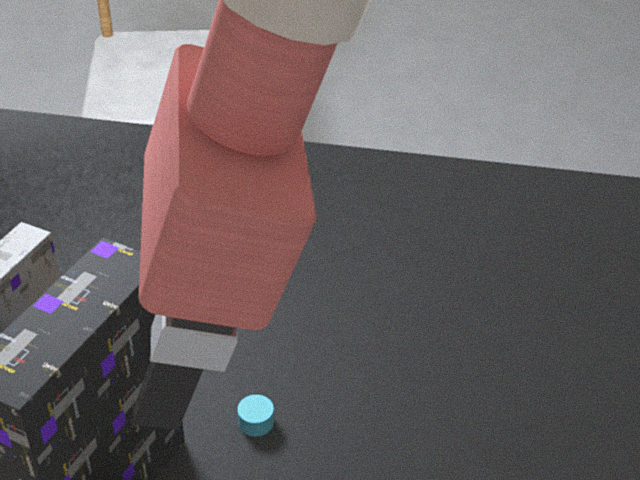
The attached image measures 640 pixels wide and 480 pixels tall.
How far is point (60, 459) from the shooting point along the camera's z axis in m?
0.652

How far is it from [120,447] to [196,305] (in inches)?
16.72

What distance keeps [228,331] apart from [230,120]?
0.271 ft

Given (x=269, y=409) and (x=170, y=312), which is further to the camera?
(x=269, y=409)

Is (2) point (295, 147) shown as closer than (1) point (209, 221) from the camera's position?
No

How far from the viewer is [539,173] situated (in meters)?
1.168

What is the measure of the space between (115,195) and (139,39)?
1.306 meters

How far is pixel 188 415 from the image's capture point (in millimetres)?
865

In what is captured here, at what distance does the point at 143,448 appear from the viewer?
76.8 cm

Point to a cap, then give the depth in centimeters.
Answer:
(255, 415), 84.1 centimeters

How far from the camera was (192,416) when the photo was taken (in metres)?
0.864

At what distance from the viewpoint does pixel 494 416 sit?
2.861ft

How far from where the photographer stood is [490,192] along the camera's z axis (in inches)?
44.72

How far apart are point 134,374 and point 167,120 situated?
1.278ft

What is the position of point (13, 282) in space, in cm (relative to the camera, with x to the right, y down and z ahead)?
(-29.1, 4.0, 88.2)

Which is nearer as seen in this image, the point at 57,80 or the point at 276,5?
the point at 276,5

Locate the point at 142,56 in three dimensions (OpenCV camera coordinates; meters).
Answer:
(-0.432, -0.446, 2.260)

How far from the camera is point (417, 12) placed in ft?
11.383
